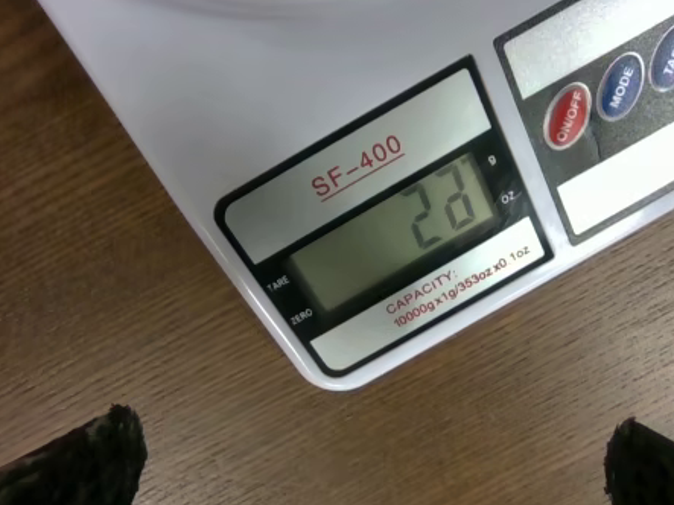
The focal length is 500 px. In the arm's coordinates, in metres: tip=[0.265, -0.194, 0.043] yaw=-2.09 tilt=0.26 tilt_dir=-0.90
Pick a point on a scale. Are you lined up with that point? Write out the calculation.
Scale: pixel (408, 148)
Going straight down, the gripper lands at: (366, 366)
Error right in the picture ≈ 0.009 m
Error up in the picture ≈ 0.056 m
Picture right, in the arm's axes = (cos(yaw), sin(yaw)) = (cos(-2.09), sin(-2.09)) = (-0.496, -0.868)
Picture up, in the arm's axes = (-sin(yaw), cos(yaw)) = (0.868, -0.496)
Move = error right × picture right + error up × picture up = 0.009 × (-0.496, -0.868) + 0.056 × (0.868, -0.496) = (0.044, -0.036) m
Target = tip + move = (0.265, -0.194) + (0.044, -0.036) = (0.309, -0.230) m
Length of the move = √(0.044² + (-0.036)²) = 0.057 m
Lined up (within 0.02 m)? 0.057 ≥ 0.02, so no
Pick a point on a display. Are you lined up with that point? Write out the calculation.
Display: pixel (441, 207)
Going straight down, the gripper lands at: (366, 366)
Error right in the picture ≈ 0.018 m
Error up in the picture ≈ 0.043 m
Picture right, in the arm's axes = (cos(yaw), sin(yaw)) = (cos(-2.09), sin(-2.09)) = (-0.496, -0.868)
Picture up, in the arm's axes = (-sin(yaw), cos(yaw)) = (0.868, -0.496)
Move = error right × picture right + error up × picture up = 0.018 × (-0.496, -0.868) + 0.043 × (0.868, -0.496) = (0.028, -0.037) m
Target = tip + move = (0.265, -0.194) + (0.028, -0.037) = (0.293, -0.231) m
Length of the move = √(0.028² + (-0.037)²) = 0.046 m
Lined up (within 0.02 m)? 0.046 ≥ 0.02, so no
